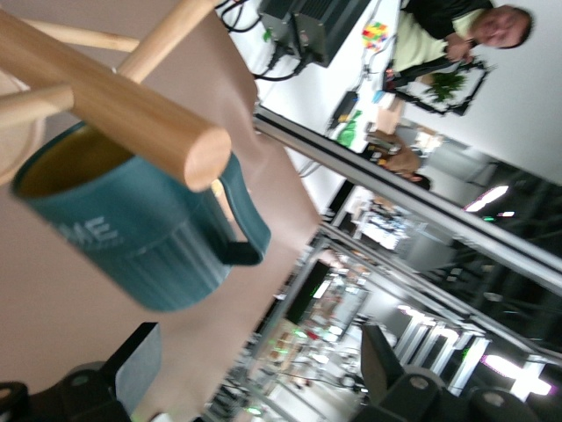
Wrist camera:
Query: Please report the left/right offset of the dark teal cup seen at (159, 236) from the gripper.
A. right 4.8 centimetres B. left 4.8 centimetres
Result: B
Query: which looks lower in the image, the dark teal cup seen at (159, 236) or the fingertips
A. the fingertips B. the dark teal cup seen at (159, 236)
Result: A
